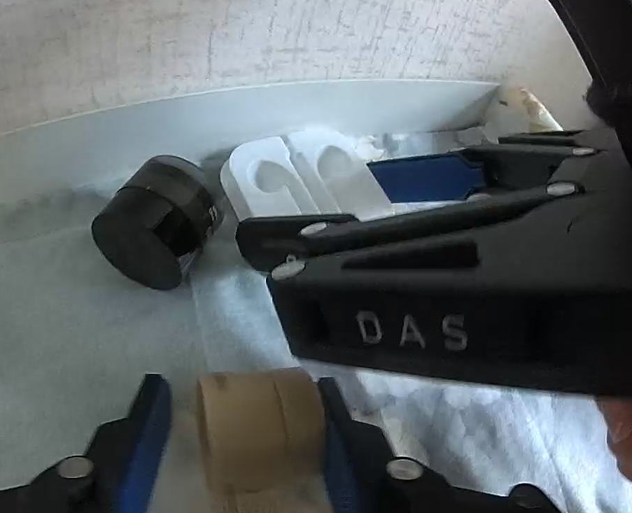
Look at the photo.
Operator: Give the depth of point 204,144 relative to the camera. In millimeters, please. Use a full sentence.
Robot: Looking through the camera, point 204,144 is about 201 mm away.
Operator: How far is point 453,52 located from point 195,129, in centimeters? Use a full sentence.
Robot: The actual distance between point 453,52 and point 195,129 is close to 16.1 cm.
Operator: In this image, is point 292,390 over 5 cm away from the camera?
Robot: yes
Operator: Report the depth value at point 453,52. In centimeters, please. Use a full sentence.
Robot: Point 453,52 sits 23.3 cm from the camera.
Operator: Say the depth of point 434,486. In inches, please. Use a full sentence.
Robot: The camera is separated from point 434,486 by 2.8 in.
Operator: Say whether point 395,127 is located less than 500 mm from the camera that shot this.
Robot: yes
